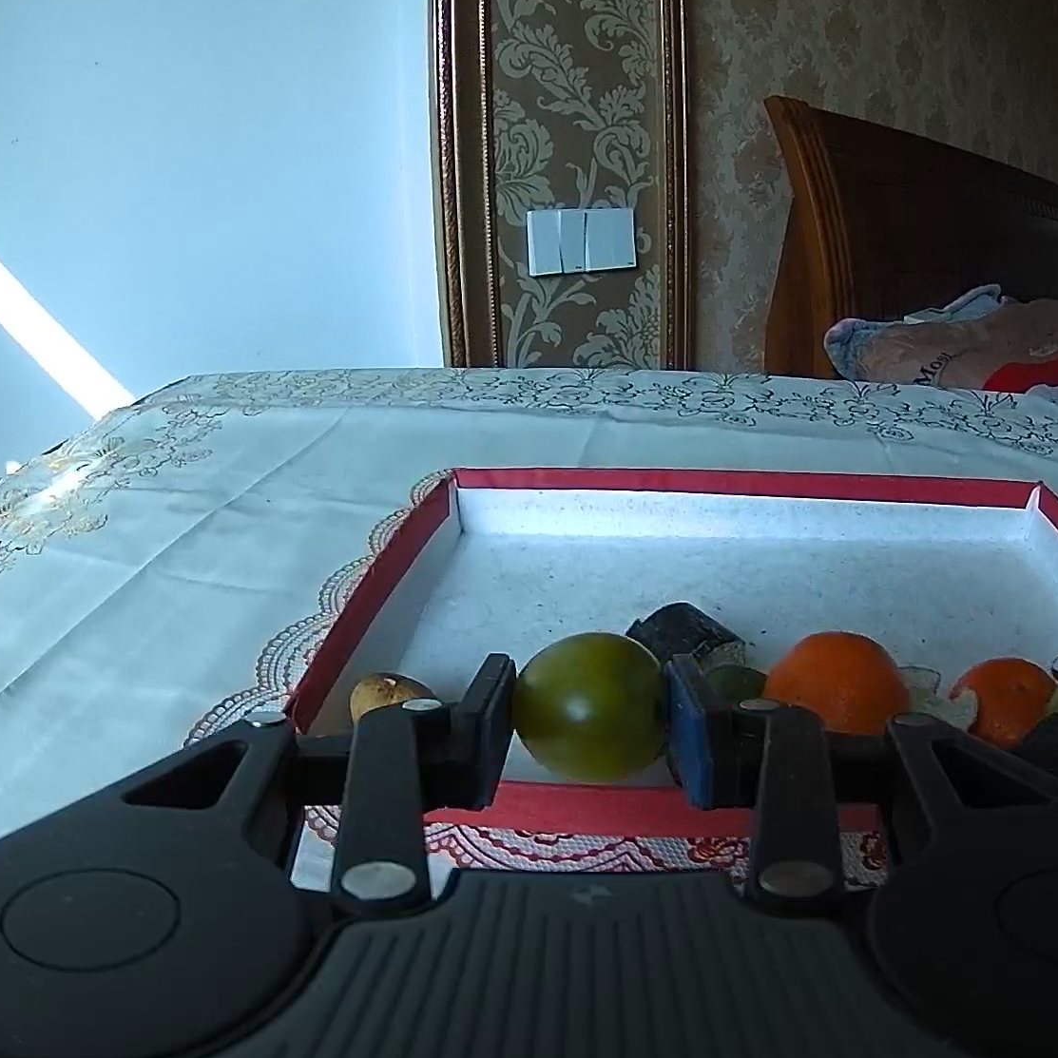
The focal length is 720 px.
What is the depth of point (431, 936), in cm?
5.1
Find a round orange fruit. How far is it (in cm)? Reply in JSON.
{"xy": [842, 676], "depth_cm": 17.5}
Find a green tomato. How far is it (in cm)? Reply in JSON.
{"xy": [588, 698], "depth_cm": 13.6}
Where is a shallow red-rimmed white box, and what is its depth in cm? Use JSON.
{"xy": [958, 573], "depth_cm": 31.3}
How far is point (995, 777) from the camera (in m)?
0.076
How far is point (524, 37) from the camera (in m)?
0.795
